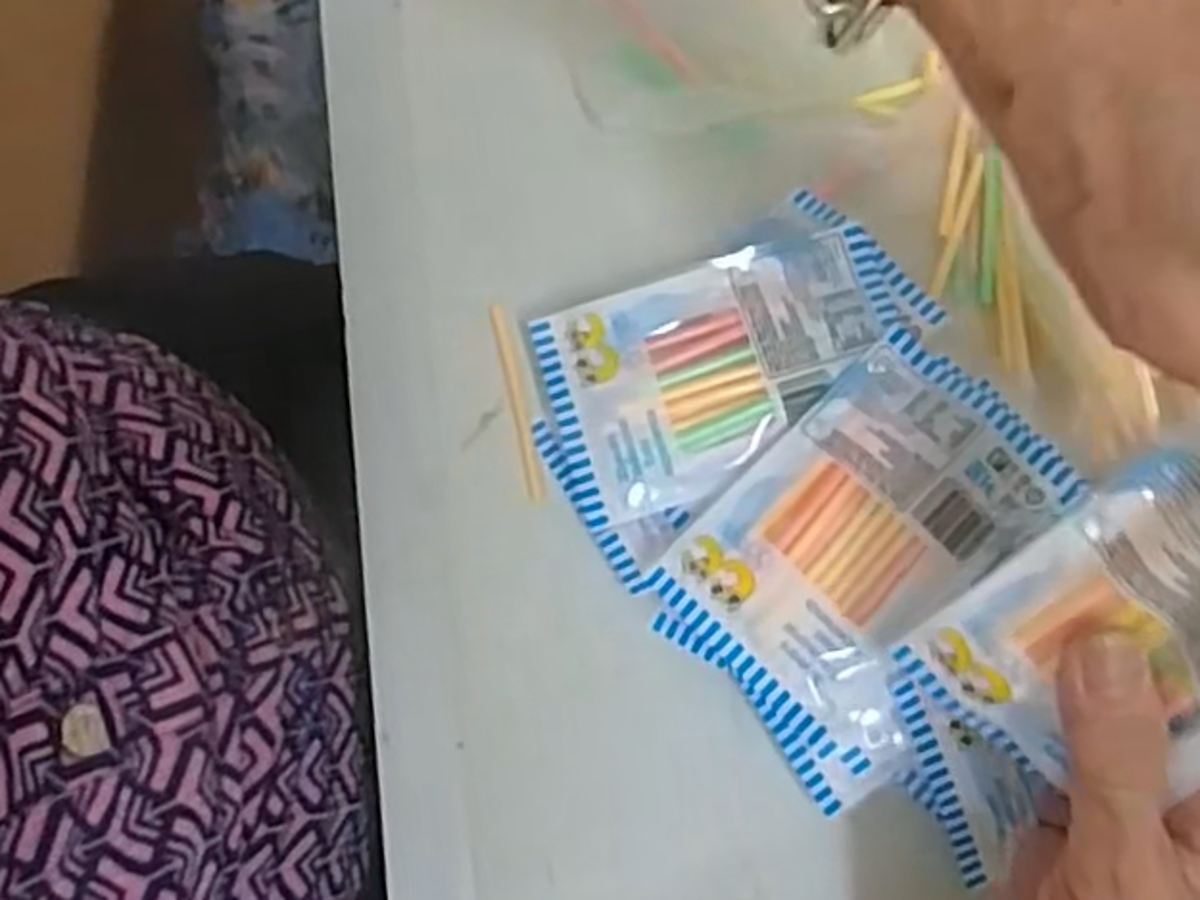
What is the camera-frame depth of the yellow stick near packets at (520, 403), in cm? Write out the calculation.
Edge pixels: (500, 306), (539, 501)
Physical size across the view ≈ 6.2 cm
Apparent size = sqrt((539 - 500)^2 + (501 - 306)^2) = 199 px
Focal length ≈ 1220 px
Depth = focal length * physical size / apparent size = 1220 * 6.2 / 199 = 38.0 cm
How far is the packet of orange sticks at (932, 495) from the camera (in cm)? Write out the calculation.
Edge pixels: (1011, 405), (748, 697)
Physical size across the view ≈ 11.0 cm
Apparent size = sqrt((1011 - 748)^2 + (697 - 405)^2) = 393 px
Depth = focal length * physical size / apparent size = 1220 * 11.0 / 393 = 34.1 cm
